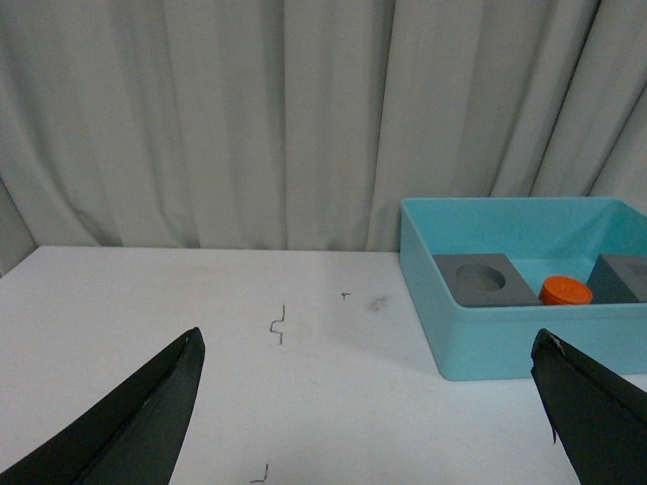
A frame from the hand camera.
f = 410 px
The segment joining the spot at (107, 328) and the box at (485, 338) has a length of four hundred eighteen millimetres.
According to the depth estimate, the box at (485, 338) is three hundred seventy millimetres from the camera.
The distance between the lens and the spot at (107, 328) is four hundred seventy-four millimetres.
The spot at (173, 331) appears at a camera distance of four hundred seventy-one millimetres.
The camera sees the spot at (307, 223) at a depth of five hundred ninety-one millimetres.
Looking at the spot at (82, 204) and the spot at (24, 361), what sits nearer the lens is the spot at (24, 361).
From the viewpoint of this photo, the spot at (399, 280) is five hundred fifty-eight millimetres away.
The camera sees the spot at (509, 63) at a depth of four hundred seventy-one millimetres.
